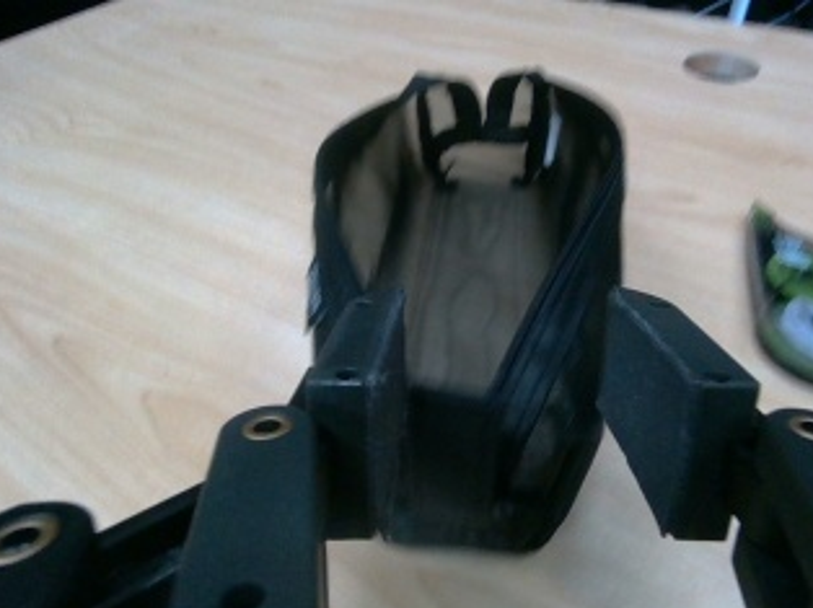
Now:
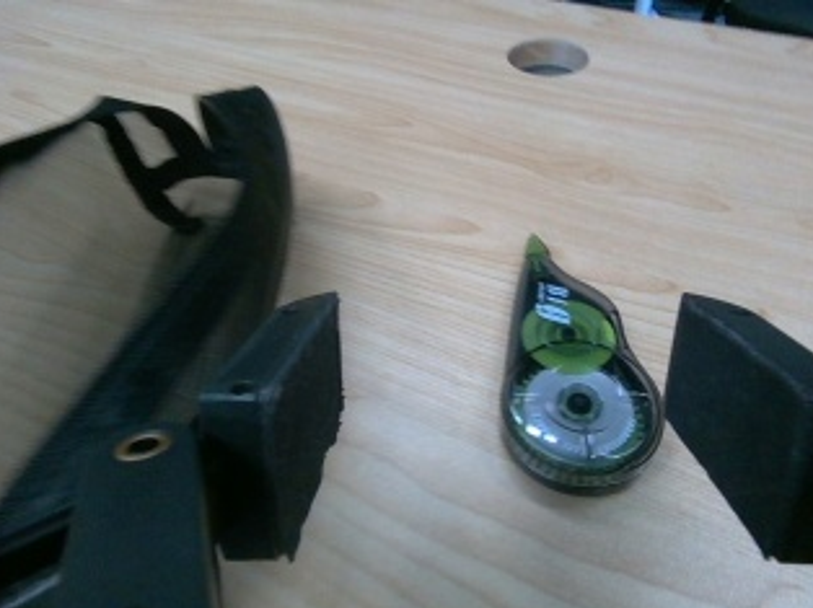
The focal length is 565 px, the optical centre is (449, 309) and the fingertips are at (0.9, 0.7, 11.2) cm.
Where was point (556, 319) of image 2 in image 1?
[796, 263]
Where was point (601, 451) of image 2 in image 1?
out of view
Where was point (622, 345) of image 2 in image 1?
out of view
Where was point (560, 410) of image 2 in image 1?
out of view
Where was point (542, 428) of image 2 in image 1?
[806, 339]
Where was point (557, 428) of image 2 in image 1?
out of view
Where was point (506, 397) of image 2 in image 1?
[763, 319]
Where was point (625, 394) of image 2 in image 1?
out of view
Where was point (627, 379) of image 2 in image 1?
out of view
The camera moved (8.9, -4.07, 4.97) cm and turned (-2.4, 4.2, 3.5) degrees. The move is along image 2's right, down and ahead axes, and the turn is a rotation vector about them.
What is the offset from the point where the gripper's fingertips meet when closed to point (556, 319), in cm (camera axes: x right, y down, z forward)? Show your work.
Same point in image 1: (796, 263)
Lens distortion: small
Without the rotation = (796, 263) rotated by (2.4, -4.2, -3.5) degrees = (739, 222)
Disparity in x = 739 - 556 = 183 px
Pixels from centre = 739 - 449 = 290 px
Depth = (focal length * move right - pixels from centre * move ahead) / disparity = (565 * 8.9 - 290 * 4.97) / 183 = (5028.5 - 1441.3) / 183 = 3587.2 / 183 = 19.6 cm
Right of the camera = (x - centre x) * depth / focal length = (556 - 449) * 19.6 / 565 = 3.7 cm
Down from the camera = (y - centre y) * depth / focal length = (319 - 309) * 19.6 / 565 = 0.3 cm
Offset = (right, down, depth) - fingertips = (3.7, 0.3, 19.6) - (0.9, 0.7, 11.2) = (2.8, -0.4, 8.4) cm
Between the fingers? no
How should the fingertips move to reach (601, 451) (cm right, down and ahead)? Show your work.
Same point in image 1: out of view, so can't triangulate
Estimated depth ~ 16.0 cm
Right of the camera = (x - centre x) * depth / focal length = (601 - 449) * 16.0 / 565 = 4.3 cm
Down from the camera = (y - centre y) * depth / focal length = (451 - 309) * 16.0 / 565 = 4.0 cm
Offset = (right, down, depth) - fingertips = (4.3, 4.0, 16.0) - (0.9, 0.7, 11.2) = (3.4, 3.3, 4.8) cm
Between the fingers? no
